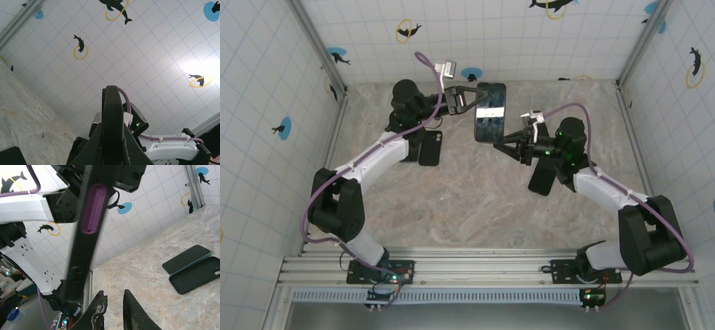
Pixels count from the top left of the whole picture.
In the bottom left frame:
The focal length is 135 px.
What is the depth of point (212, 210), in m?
0.614
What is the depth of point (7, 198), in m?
0.293
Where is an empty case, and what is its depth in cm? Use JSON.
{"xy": [197, 275], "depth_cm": 37.6}
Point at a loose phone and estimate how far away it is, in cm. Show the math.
Pixel: (187, 259)
Edges: (165, 270), (206, 248)
Size in pixels = √((206 − 165)² + (270 − 248)²) = 47 px
Real size ≈ 14.5 cm
Distance from the camera = focal length × real size / size in pixels = 135 × 14.5 / 47 = 41.6 cm
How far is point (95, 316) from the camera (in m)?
0.060
